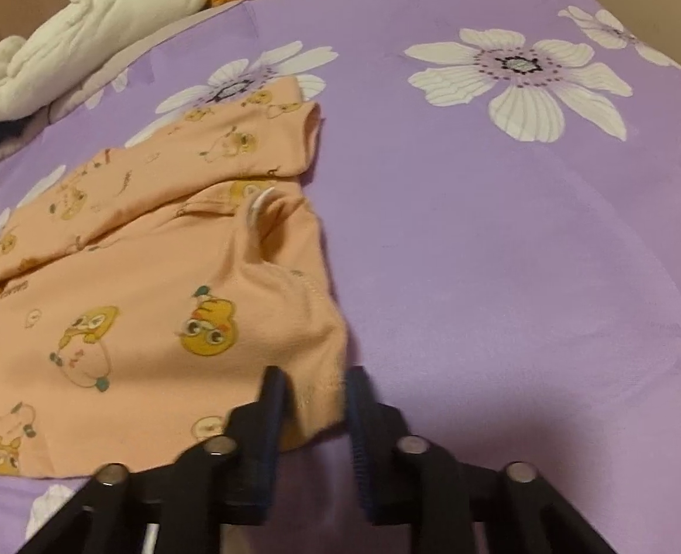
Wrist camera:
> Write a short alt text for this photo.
A black gripper reaches toward a peach cartoon-print garment lying on a purple floral sheet.
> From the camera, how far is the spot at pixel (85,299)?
15.2 cm
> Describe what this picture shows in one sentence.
Two dark gripper jaws are positioned at the edge of a peach garment with a yellow cartoon print, which lies on purple fabric with large white flowers, with a bundled white cloth in the top left corner.
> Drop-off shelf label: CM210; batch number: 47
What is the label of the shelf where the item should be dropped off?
The drop-off shelf label is CM210.
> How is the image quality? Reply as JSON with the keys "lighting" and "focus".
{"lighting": "dim, warm indoor light", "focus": "slightly soft"}
